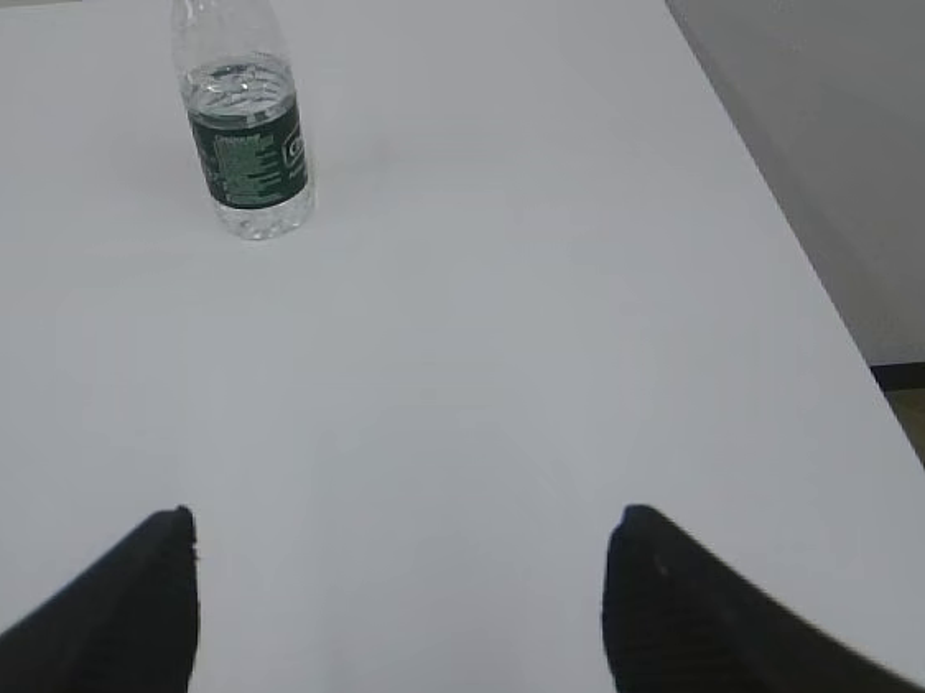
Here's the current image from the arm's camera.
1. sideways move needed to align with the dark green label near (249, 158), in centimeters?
Left 7.2 cm.
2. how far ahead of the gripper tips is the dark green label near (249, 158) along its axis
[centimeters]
Roughly 34.7 cm.
